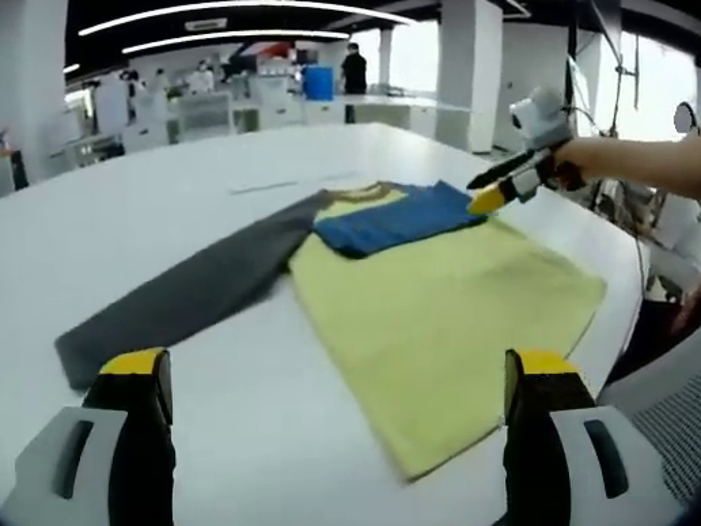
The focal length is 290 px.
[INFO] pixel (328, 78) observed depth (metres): 2.366
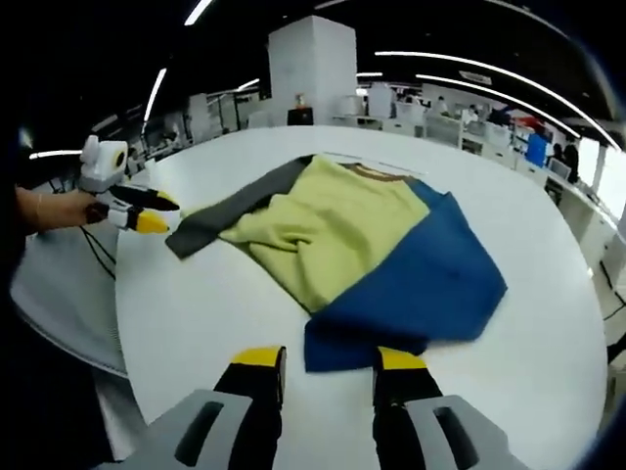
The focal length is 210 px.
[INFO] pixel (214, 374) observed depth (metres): 0.115
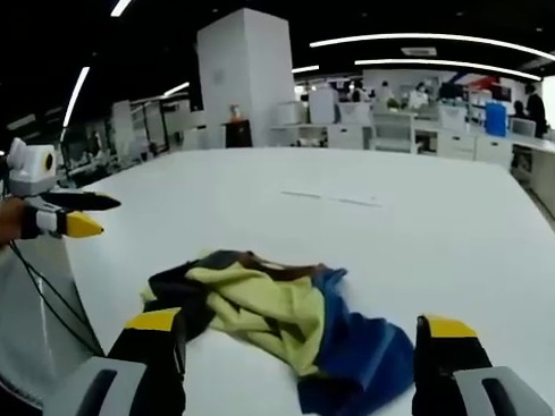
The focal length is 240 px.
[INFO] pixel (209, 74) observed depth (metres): 3.037
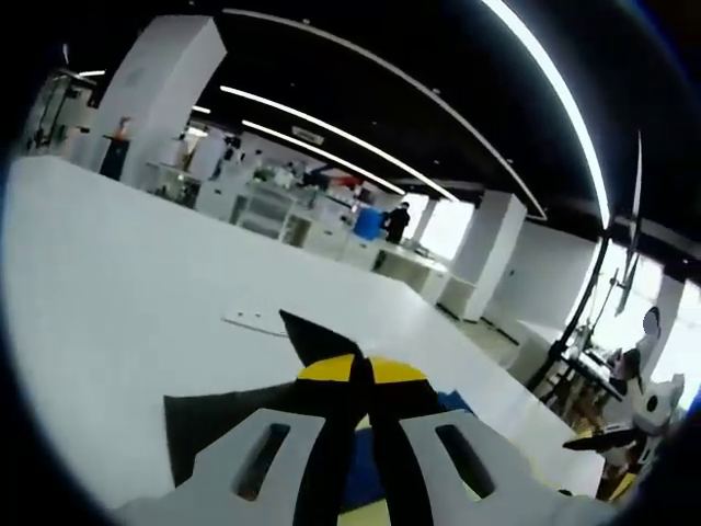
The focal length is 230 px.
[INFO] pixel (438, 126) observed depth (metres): 3.034
